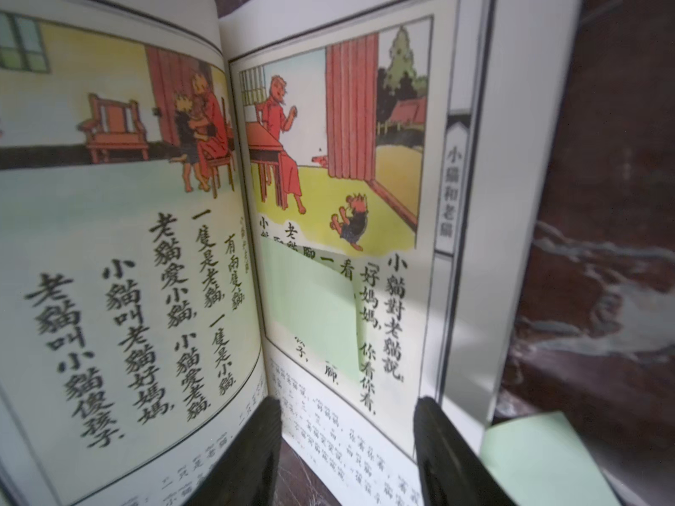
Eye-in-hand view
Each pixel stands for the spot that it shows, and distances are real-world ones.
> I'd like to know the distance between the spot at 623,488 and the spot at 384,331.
8.1 cm
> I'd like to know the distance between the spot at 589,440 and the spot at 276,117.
15.5 cm
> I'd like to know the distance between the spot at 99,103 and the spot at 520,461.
17.7 cm
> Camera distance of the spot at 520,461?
9.6 cm
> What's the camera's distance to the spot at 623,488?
7.8 cm
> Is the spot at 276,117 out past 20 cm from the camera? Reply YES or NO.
NO
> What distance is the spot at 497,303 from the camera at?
9.0 cm
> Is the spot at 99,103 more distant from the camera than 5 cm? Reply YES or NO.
YES
